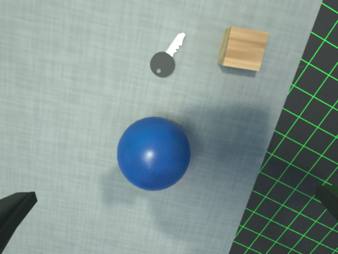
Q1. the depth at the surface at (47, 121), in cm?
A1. 21 cm

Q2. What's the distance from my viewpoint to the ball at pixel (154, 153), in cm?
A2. 16 cm

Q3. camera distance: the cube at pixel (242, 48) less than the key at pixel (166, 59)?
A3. yes

